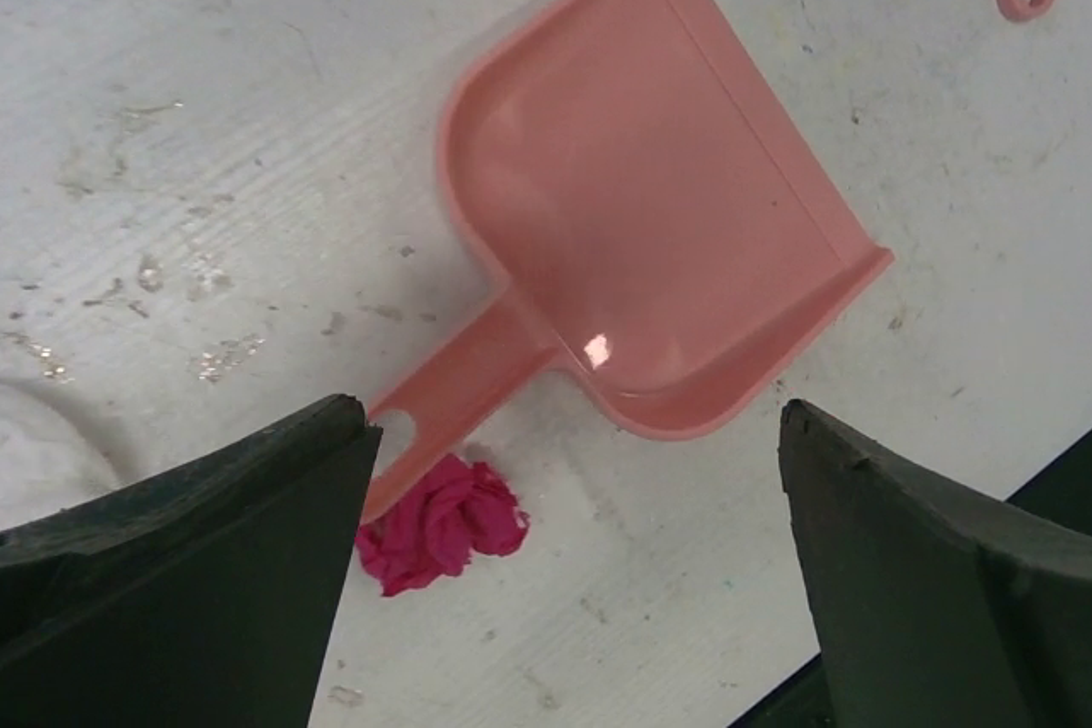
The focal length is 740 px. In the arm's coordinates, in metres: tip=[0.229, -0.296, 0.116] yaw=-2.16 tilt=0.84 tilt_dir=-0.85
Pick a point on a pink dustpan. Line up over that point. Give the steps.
Pink dustpan: at (677, 251)
Going straight down, the gripper lands at: (511, 362)
Gap right in the image ≈ 0.064 m
Gap up in the image ≈ 0.034 m
Image right, in the arm's axes = (cos(yaw), sin(yaw)) = (cos(-2.16), sin(-2.16)) = (-0.556, -0.831)
Image up, in the arm's axes = (-sin(yaw), cos(yaw)) = (0.831, -0.556)
Move = gap right × image right + gap up × image up = 0.064 × (-0.556, -0.831) + 0.034 × (0.831, -0.556) = (-0.007, -0.072) m
New position = tip + move = (0.229, -0.296) + (-0.007, -0.072) = (0.222, -0.368) m
Distance to move = √((-0.007)² + (-0.072)²) = 0.072 m
Lined up to begin with (within 0.02 m)? 0.072 ≥ 0.02, so no
